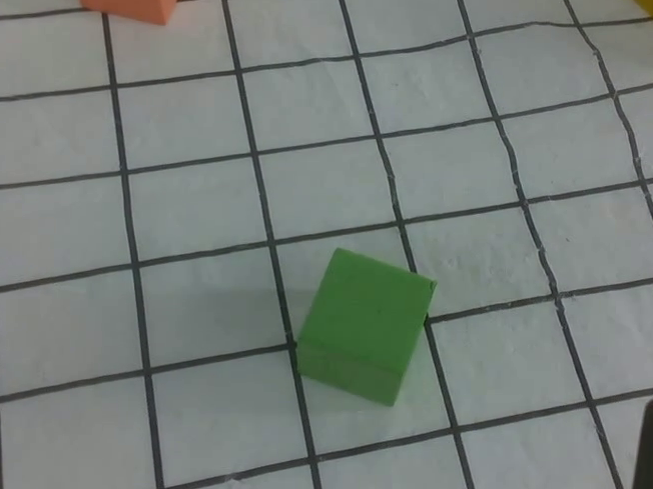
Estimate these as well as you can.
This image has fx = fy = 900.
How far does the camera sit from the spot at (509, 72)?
The camera is 367 millimeters from the spot at (509, 72).

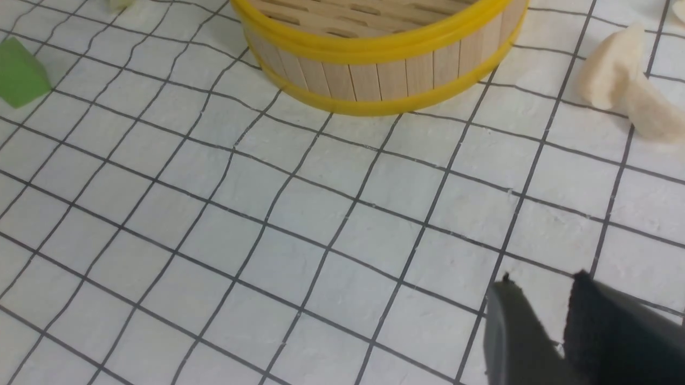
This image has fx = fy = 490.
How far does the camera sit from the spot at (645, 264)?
The camera is 268 millimeters from the spot at (645, 264).

